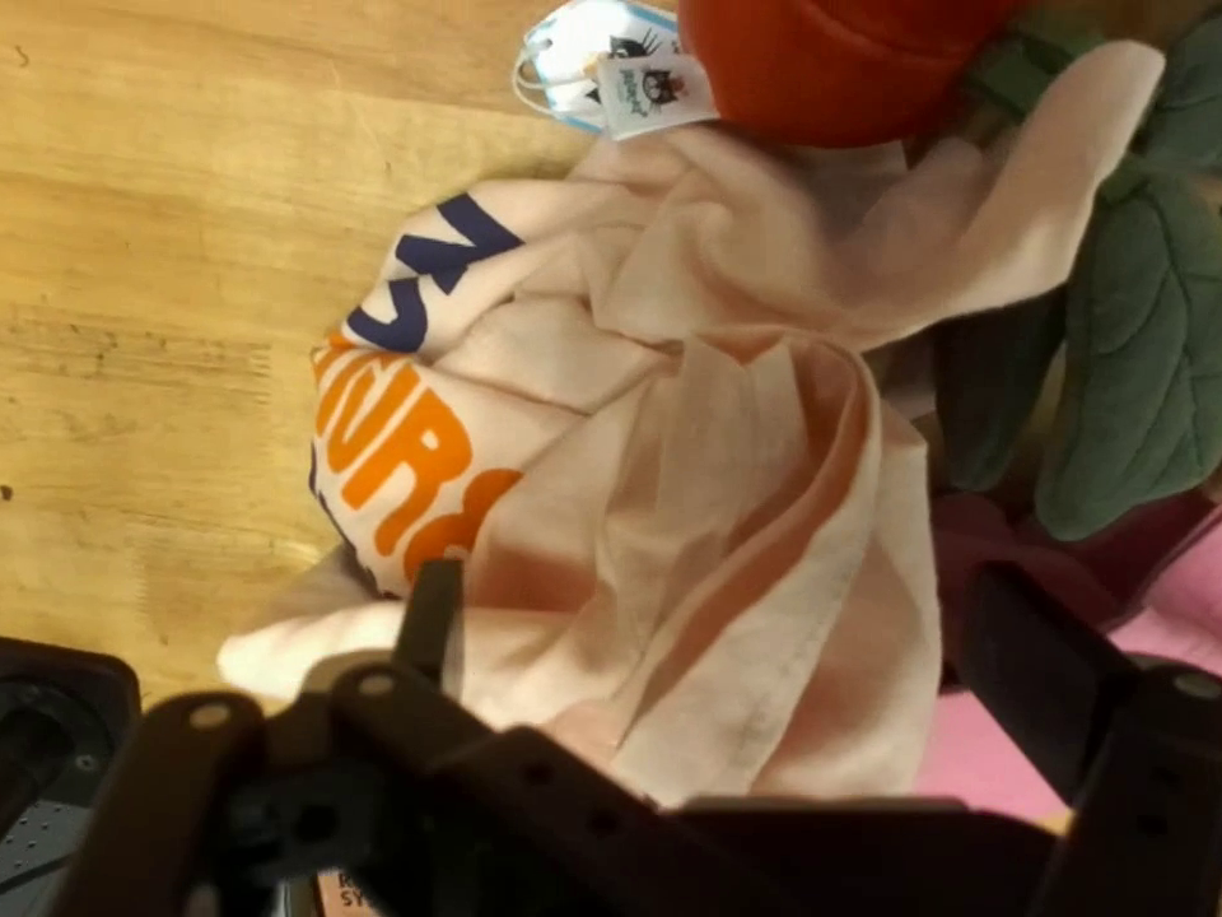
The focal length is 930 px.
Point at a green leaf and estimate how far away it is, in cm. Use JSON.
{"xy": [1172, 339], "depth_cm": 18.7}
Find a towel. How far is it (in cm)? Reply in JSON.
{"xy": [606, 422], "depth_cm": 21.8}
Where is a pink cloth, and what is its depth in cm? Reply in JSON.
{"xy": [1200, 581], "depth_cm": 23.7}
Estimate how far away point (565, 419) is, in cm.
22.8
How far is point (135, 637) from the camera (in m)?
0.367
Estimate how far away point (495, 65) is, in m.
0.255
